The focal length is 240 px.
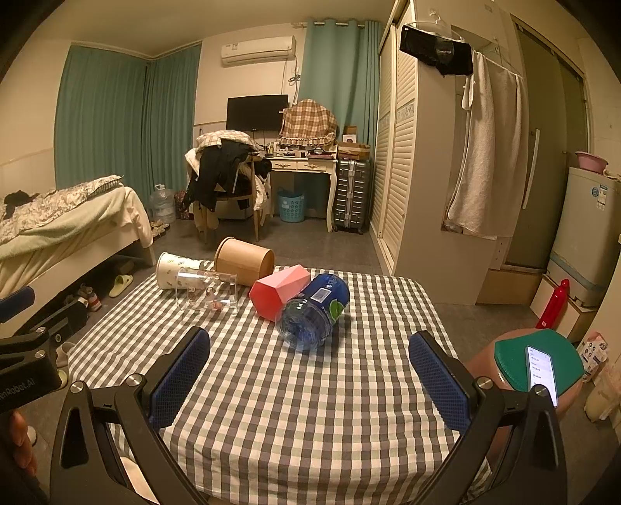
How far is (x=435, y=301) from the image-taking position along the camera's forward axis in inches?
49.09

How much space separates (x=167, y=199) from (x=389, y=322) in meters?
2.730

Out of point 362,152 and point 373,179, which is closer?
point 362,152

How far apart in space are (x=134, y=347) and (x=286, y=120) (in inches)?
98.44

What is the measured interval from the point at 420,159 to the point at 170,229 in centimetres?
235.5

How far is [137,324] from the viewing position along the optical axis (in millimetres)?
300

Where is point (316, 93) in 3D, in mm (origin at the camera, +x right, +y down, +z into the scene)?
(63, -1819, 2129)

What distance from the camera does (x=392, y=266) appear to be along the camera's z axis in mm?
1353

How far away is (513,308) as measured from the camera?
1180 millimetres

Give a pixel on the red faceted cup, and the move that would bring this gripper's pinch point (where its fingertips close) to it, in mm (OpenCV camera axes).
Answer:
(277,293), offset (-46, 8, 196)

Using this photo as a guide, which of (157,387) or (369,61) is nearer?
(157,387)

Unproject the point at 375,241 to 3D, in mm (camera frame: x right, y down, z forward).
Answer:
(553, -172, 1979)

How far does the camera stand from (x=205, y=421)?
187 millimetres

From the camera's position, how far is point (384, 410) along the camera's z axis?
0.212 m

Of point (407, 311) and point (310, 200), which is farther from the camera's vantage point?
point (310, 200)

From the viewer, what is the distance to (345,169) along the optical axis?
6.752 feet

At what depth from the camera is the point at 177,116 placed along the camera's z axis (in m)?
2.431

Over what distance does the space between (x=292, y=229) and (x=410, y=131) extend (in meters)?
1.444
